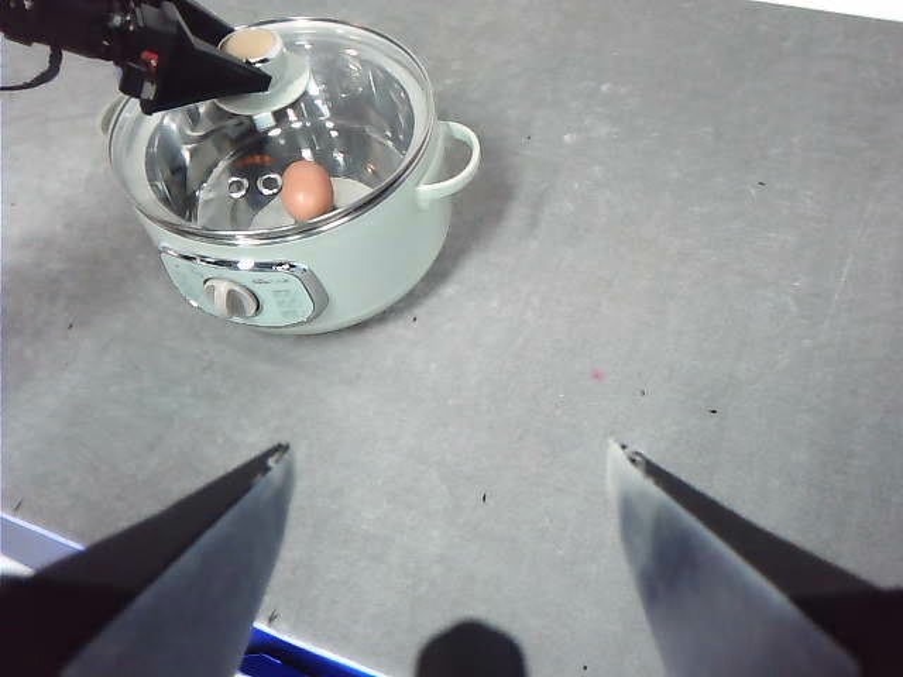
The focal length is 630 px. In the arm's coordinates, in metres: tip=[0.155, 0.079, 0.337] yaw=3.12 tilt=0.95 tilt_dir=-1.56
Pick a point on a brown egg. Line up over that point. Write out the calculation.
Brown egg: at (308, 188)
Where the gripper would land: (478, 656)
Error right in the picture ≈ -0.132 m
Error up in the picture ≈ 0.322 m
Picture right, in the arm's axes = (cos(yaw), sin(yaw)) = (cos(3.12), sin(3.12)) = (-1.000, 0.022)
Picture up, in the arm's axes = (-sin(yaw), cos(yaw)) = (-0.022, -1.000)
Move = error right · picture right + error up · picture up = -0.132 · (-1.000, 0.022) + 0.322 · (-0.022, -1.000) = (0.125, -0.325) m
Target = tip + move = (0.155, 0.079) + (0.125, -0.325) = (0.280, -0.246) m
Length of the move = √(0.125² + (-0.325)²) = 0.348 m
Lined up to begin with (within 0.02 m)? 0.348 ≥ 0.02, so no
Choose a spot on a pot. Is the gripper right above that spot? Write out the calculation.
Pot: at (368, 254)
Where the gripper would land: (478, 656)
Error right in the picture ≈ -0.075 m
Error up in the picture ≈ 0.246 m
Picture right, in the arm's axes = (cos(yaw), sin(yaw)) = (cos(3.12), sin(3.12)) = (-1.000, 0.022)
Picture up, in the arm's axes = (-sin(yaw), cos(yaw)) = (-0.022, -1.000)
Move = error right · picture right + error up · picture up = -0.075 · (-1.000, 0.022) + 0.246 · (-0.022, -1.000) = (0.070, -0.248) m
Target = tip + move = (0.155, 0.079) + (0.070, -0.248) = (0.225, -0.169) m
Length of the move = √(0.070² + (-0.248)²) = 0.258 m
Lined up (within 0.02 m)? 0.258 ≥ 0.02, so no
